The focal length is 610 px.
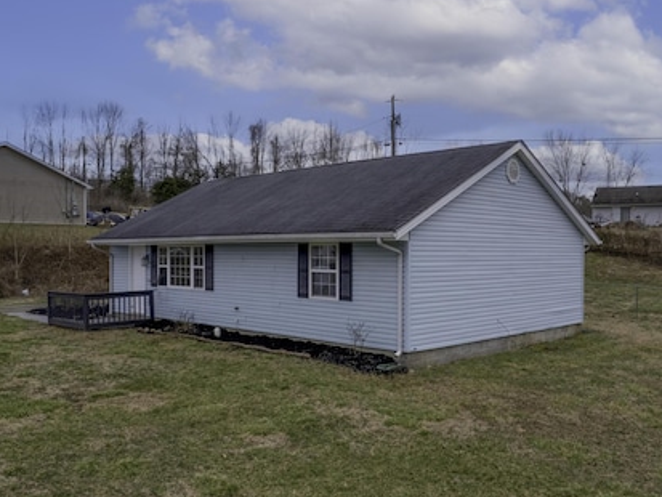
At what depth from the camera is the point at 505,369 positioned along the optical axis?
433 inches

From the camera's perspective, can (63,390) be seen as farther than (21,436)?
Yes

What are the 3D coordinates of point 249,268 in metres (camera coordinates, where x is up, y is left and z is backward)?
(-0.46, 1.84, -13.89)

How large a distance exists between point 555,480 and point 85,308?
1298 cm

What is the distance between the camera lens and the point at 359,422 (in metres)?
7.61

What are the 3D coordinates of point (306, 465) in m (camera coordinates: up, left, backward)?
(-2.21, 0.24, -6.16)

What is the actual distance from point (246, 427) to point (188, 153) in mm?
50607

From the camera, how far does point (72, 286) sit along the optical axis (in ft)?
87.6

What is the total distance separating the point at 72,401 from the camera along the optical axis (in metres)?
8.80

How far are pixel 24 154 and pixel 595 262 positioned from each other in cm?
3089

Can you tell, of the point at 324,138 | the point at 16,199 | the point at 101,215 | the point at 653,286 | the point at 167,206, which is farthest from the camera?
the point at 324,138

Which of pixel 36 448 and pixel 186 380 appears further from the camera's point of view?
pixel 186 380

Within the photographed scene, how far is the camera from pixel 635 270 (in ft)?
91.9

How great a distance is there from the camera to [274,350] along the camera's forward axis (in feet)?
40.3

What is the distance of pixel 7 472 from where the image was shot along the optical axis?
6.08 meters

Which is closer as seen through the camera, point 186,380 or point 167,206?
point 186,380

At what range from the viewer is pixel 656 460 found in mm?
6324

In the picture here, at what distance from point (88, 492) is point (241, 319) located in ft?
28.1

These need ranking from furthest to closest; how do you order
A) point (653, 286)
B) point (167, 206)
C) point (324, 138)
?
point (324, 138)
point (653, 286)
point (167, 206)

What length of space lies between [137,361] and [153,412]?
370 centimetres

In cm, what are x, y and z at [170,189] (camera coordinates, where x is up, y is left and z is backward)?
(357, 979, -3792)

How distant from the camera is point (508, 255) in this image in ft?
43.2

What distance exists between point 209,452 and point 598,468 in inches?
160
